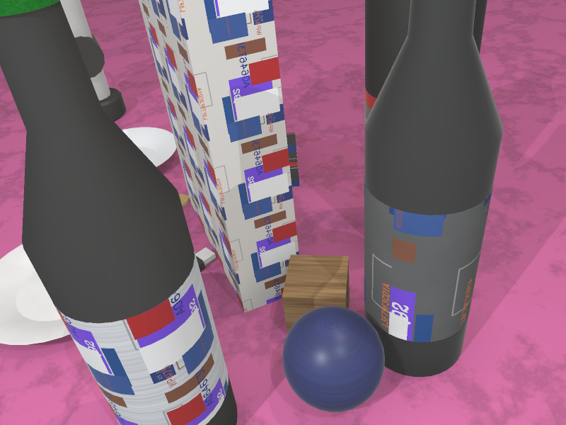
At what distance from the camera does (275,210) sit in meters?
0.381

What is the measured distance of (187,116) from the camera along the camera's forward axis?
1.241 feet

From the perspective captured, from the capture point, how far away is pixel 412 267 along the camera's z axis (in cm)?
29.9

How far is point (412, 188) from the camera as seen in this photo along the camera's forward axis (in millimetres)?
266

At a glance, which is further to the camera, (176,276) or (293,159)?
(293,159)

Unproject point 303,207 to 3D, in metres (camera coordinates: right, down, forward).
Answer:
(0.023, -0.006, 0.545)

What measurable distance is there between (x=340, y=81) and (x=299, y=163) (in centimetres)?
26.3

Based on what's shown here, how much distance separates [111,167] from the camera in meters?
0.209

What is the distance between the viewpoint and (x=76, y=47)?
0.638ft

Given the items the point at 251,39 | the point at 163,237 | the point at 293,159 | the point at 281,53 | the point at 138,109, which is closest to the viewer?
the point at 163,237

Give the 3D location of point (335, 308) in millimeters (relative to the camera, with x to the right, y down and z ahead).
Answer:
(36, 66, 335)

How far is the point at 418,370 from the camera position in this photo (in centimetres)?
35.6

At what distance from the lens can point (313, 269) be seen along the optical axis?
0.394 meters

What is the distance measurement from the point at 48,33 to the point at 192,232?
35.9 cm

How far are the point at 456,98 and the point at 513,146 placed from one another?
0.412 meters

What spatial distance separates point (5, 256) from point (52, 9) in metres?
0.395

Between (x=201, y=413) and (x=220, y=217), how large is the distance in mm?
147

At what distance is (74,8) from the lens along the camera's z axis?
27.14 inches

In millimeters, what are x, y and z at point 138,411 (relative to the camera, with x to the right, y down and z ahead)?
(-82, 112, 277)

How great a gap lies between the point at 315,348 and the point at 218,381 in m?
0.064

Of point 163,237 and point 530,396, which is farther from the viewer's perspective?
point 530,396

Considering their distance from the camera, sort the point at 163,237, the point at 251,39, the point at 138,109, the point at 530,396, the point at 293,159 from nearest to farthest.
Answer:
the point at 163,237, the point at 251,39, the point at 530,396, the point at 293,159, the point at 138,109
